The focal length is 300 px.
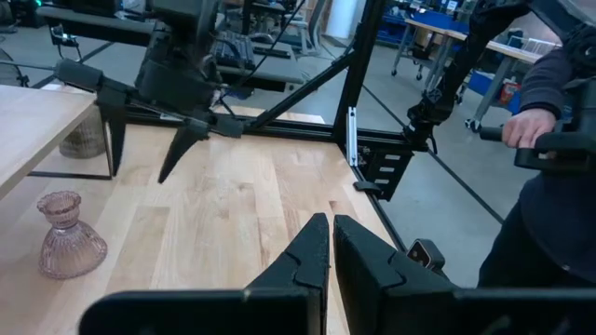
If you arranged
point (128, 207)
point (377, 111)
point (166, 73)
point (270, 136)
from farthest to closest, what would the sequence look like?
1. point (377, 111)
2. point (270, 136)
3. point (128, 207)
4. point (166, 73)

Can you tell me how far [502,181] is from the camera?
2.87m

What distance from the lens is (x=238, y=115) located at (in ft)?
2.60

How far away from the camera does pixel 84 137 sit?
0.53 metres

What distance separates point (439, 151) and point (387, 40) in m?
3.22

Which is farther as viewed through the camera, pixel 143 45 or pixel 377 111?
pixel 377 111

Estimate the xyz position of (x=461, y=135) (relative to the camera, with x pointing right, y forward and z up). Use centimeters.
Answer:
(200.5, 373.2, 44.0)

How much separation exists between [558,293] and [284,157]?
0.66 meters

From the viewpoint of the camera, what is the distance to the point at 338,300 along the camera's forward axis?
401mm

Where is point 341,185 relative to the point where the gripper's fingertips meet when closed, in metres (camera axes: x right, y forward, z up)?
(0.077, 0.534, -0.013)

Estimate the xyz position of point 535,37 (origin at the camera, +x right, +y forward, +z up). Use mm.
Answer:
(2907, 3679, 1642)

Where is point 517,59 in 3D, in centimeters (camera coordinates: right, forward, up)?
(271.6, 373.2, 139.8)

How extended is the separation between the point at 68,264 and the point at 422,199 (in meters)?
2.38

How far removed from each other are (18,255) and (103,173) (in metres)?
0.19

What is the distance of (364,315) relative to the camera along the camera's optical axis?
72 millimetres

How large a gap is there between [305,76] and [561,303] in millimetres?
1097

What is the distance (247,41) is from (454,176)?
7.606ft

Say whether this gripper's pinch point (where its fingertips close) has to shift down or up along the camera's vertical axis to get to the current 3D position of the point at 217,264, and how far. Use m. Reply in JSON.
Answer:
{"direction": "down", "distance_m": 0.109}

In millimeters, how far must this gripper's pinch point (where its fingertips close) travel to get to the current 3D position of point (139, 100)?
280

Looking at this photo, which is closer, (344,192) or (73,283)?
(73,283)

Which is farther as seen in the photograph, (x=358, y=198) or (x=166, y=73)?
(x=358, y=198)

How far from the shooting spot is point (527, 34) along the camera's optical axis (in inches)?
149.33

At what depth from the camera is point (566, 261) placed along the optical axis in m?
0.68

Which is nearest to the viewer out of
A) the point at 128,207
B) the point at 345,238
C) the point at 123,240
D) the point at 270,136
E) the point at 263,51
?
the point at 345,238

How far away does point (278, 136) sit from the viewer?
772 mm

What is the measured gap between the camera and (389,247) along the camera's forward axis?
0.08 m

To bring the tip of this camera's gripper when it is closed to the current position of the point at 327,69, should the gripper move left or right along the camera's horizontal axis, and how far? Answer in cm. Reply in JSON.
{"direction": "right", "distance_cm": 5.6}
